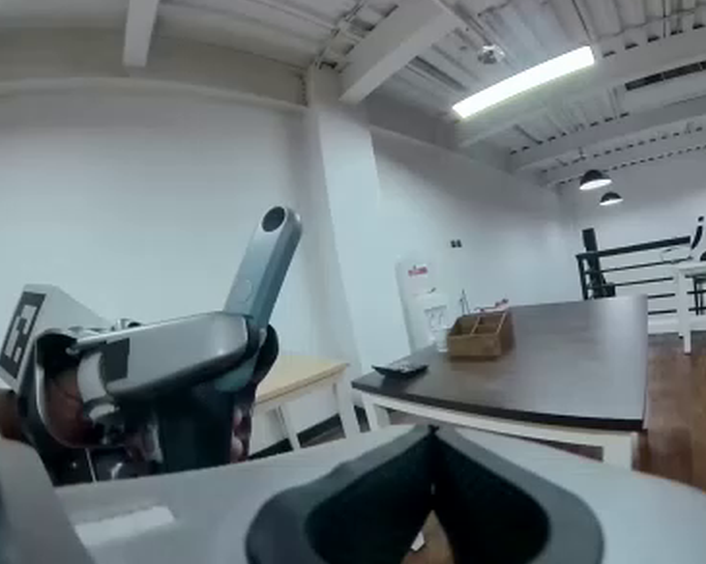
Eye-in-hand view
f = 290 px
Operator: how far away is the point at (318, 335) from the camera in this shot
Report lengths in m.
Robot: Roughly 2.182 m
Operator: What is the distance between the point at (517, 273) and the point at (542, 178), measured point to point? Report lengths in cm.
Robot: Roughly 245.6 cm
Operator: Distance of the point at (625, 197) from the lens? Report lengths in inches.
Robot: Roughly 137.8 in
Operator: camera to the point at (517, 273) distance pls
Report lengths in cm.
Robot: Roughly 392.1 cm
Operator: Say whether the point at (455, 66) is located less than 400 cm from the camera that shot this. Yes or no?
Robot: Yes
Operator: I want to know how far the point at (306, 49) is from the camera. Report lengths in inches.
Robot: Roughly 78.4 in
